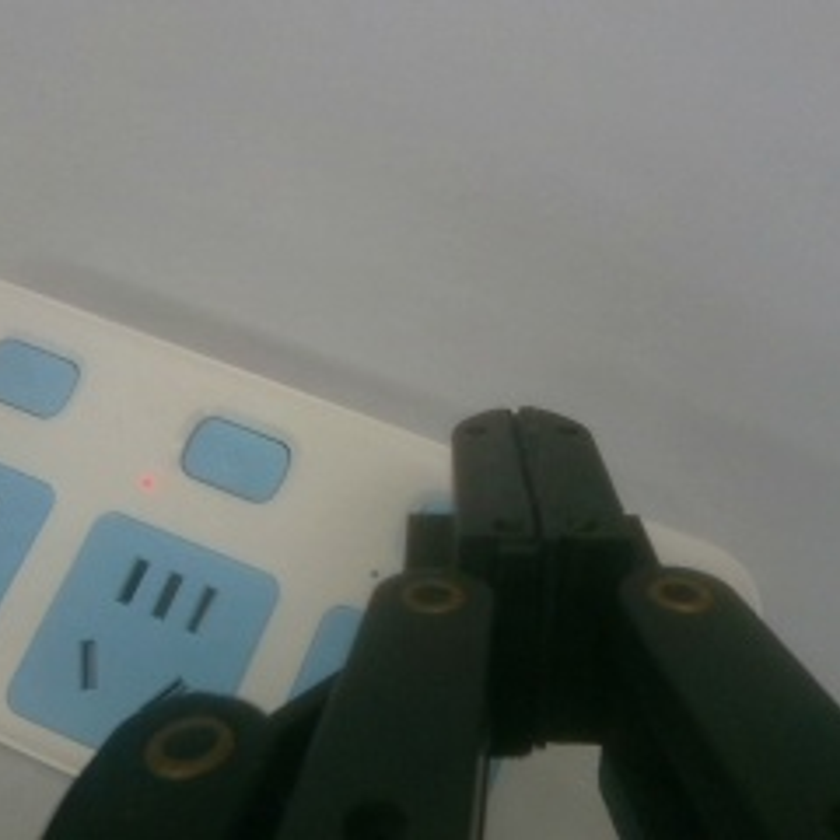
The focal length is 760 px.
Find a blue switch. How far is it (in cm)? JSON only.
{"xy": [29, 376], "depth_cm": 13.6}
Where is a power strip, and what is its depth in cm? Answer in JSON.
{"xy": [75, 526], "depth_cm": 12.7}
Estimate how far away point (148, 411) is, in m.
0.133
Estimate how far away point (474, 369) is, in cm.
16.6
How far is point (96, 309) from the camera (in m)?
0.171
